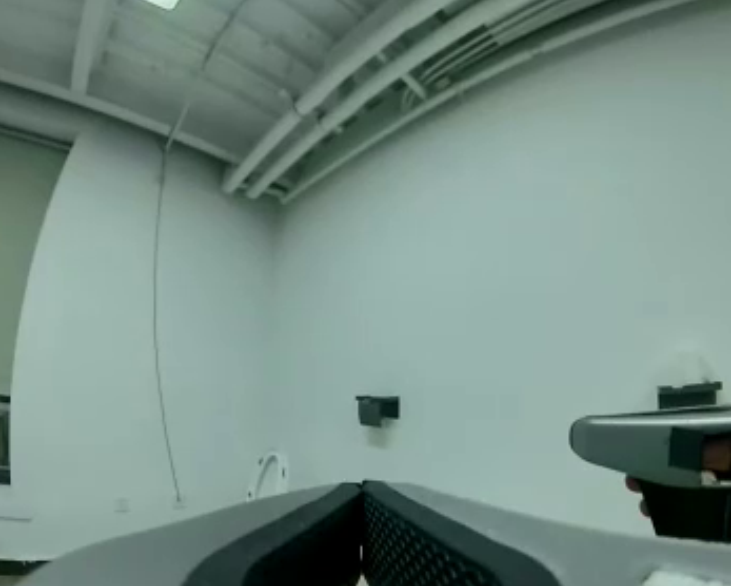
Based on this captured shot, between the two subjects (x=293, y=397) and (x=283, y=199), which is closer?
(x=293, y=397)

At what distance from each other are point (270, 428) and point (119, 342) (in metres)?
1.137

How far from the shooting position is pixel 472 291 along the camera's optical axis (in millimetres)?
1251

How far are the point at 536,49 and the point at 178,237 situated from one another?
2296mm

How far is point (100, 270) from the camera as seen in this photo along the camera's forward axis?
1586 millimetres

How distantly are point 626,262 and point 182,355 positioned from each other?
90.52 inches

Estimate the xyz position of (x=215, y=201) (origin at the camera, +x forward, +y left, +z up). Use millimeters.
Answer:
(2222, 1112, 698)

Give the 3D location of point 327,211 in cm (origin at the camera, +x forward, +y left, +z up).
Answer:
(209.4, 25.2, 54.4)

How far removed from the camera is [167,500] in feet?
5.070

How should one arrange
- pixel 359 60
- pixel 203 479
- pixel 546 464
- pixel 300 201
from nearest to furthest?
pixel 546 464, pixel 359 60, pixel 203 479, pixel 300 201

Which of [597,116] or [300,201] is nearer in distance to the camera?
[597,116]

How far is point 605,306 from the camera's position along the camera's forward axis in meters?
0.896

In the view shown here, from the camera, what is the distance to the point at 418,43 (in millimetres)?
1249

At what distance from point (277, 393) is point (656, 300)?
6.885ft

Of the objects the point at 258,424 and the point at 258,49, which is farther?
the point at 258,424

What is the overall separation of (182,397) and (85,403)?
583 millimetres

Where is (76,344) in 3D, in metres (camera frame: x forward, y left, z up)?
(1.418, 1.637, -0.263)

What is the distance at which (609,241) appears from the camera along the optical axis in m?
0.925

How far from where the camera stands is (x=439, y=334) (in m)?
1.317

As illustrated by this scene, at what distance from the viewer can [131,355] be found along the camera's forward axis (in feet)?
5.337

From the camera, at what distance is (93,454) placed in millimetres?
1337

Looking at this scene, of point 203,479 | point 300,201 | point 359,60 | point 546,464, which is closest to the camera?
point 546,464

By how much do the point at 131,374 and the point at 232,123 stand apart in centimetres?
184.8
